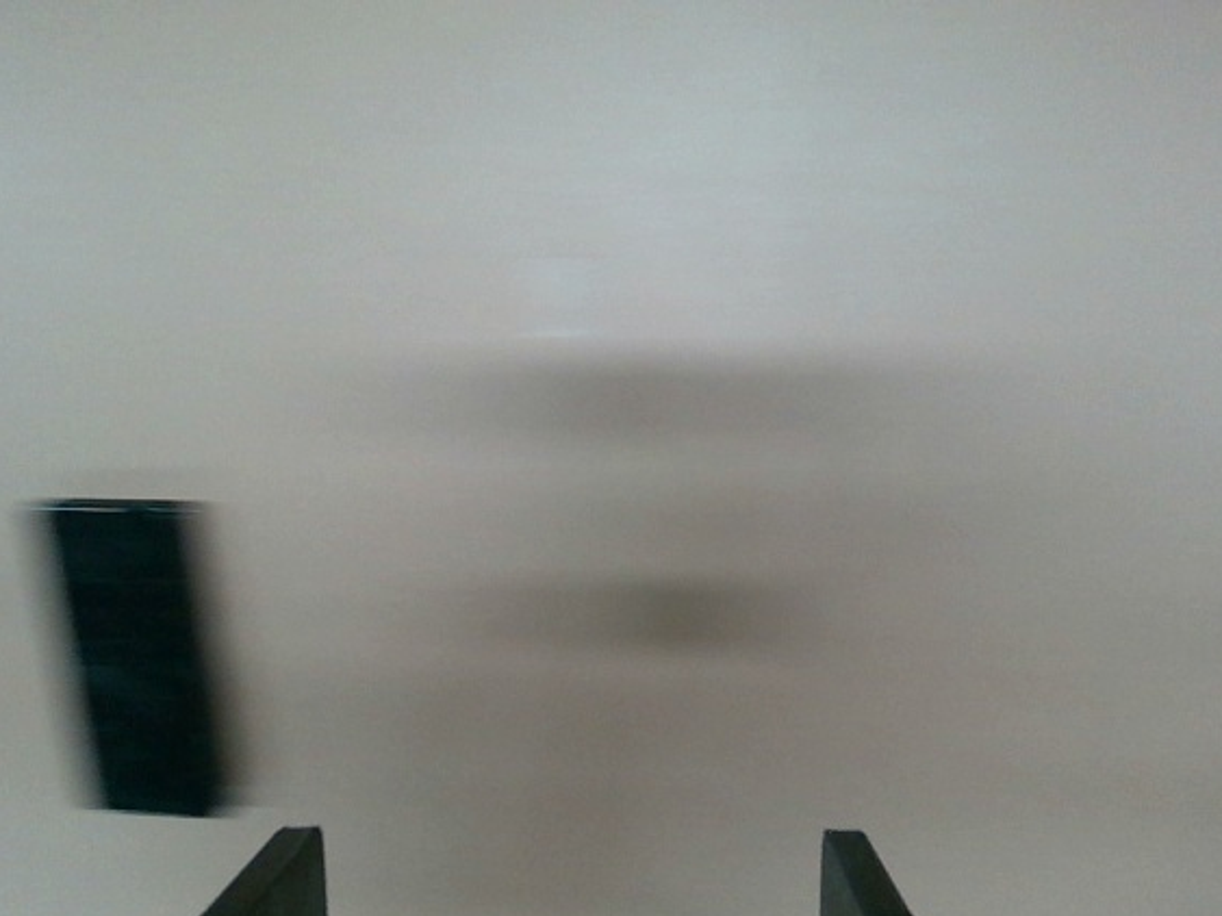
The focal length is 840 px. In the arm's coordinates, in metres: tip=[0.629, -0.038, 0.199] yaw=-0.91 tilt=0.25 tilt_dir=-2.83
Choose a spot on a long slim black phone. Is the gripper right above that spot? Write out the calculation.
Long slim black phone: at (126, 552)
Where the gripper would land: (643, 522)
Error right in the image ≈ -0.237 m
Error up in the image ≈ -0.015 m
Image right, in the arm's axes = (cos(yaw), sin(yaw)) = (cos(-0.91), sin(-0.91)) = (0.614, -0.790)
Image up, in the arm's axes = (-sin(yaw), cos(yaw)) = (0.790, 0.614)
Move = error right * image right + error up * image up = -0.237 * (0.614, -0.790) + (-0.015) * (0.790, 0.614) = (-0.157, 0.178) m
New position = tip + move = (0.629, -0.038) + (-0.157, 0.178) = (0.472, 0.140) m
Distance to move = sqrt((-0.157)^2 + 0.178^2) = 0.237 m
Lined up (within 0.02 m)? 0.237 >= 0.02, so no
